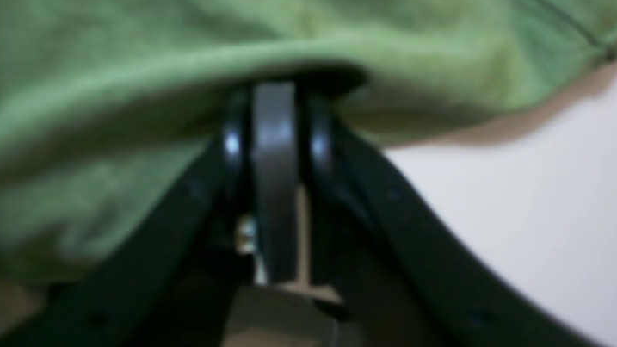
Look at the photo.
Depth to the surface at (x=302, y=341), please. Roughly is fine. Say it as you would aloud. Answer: one hundred one centimetres
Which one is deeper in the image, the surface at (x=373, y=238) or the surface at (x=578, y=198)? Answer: the surface at (x=578, y=198)
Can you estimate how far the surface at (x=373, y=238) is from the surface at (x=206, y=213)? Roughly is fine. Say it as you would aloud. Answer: three centimetres
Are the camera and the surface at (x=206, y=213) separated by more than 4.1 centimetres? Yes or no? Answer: yes
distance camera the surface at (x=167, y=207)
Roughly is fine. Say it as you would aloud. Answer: eight centimetres
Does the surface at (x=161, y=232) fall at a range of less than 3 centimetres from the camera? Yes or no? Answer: no
